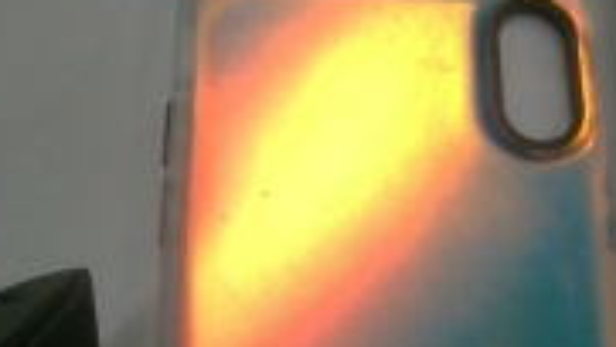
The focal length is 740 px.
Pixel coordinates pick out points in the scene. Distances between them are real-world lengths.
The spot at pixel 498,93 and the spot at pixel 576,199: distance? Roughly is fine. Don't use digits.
Two centimetres
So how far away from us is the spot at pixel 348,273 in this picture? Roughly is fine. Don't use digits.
Twelve centimetres
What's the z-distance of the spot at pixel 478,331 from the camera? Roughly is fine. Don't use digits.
Eleven centimetres
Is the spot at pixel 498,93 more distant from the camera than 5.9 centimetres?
Yes
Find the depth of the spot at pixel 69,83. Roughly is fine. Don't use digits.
Thirteen centimetres
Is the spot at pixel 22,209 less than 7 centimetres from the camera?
No
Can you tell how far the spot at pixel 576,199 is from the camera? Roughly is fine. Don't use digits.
Twelve centimetres
